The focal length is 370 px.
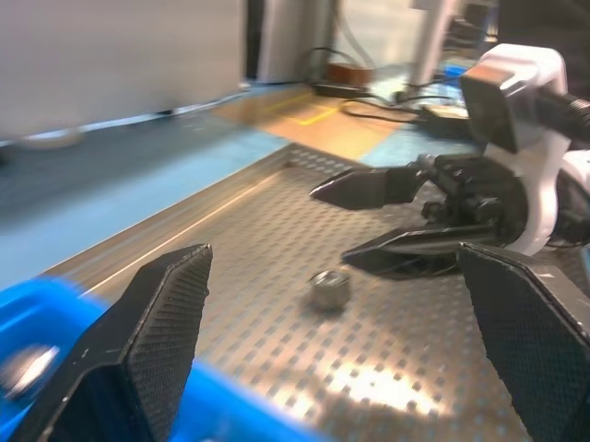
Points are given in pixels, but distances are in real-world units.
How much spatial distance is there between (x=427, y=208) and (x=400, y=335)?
125 mm

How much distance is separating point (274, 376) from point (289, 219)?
0.21 meters

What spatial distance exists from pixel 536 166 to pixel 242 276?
0.25m

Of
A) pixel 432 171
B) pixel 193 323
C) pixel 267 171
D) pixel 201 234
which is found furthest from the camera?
pixel 267 171

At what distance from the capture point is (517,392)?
0.07 metres

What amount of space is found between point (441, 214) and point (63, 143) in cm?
54.9

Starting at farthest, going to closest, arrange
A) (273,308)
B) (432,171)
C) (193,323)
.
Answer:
(273,308) → (432,171) → (193,323)

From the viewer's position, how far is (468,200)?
0.650ft

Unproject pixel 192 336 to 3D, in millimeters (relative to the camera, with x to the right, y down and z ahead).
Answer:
(-26, 28, 88)

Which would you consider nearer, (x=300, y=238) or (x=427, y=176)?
(x=427, y=176)

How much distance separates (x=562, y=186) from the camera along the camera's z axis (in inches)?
7.81

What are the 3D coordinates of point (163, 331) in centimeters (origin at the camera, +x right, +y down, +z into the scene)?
(-2.7, 2.2, 7.2)

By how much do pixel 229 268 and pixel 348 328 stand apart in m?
0.13

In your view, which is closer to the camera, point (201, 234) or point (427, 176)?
point (427, 176)

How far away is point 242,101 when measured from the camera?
2.766 feet

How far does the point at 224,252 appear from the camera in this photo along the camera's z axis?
0.37 metres

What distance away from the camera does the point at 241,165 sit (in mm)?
562

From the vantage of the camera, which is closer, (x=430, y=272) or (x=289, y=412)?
(x=430, y=272)

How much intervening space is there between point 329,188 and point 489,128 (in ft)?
0.32

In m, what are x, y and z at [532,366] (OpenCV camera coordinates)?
(0.046, 0.029, 0.071)

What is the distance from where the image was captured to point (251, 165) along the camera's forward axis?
0.49 metres

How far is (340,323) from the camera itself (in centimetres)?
30.8

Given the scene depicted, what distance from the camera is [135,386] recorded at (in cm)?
6.2
